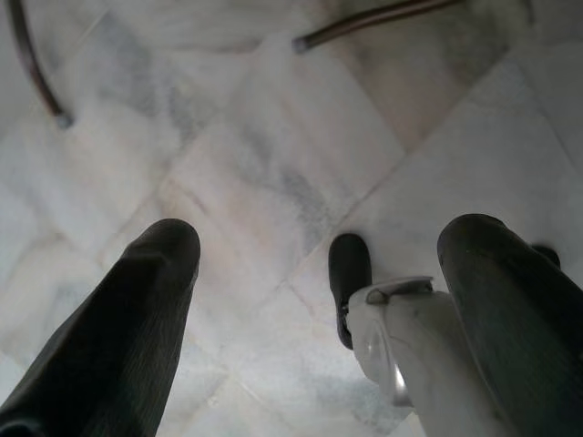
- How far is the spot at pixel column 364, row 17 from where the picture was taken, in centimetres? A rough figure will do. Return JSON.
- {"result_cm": 57}
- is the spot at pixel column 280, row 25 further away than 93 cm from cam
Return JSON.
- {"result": false}
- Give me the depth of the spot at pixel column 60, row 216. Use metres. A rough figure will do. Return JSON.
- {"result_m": 0.65}
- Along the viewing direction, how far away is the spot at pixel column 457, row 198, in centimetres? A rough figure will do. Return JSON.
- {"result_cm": 60}
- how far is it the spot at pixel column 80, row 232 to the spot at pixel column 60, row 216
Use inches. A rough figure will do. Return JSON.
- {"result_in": 2}
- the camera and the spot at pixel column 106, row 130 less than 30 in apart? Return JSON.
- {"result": true}
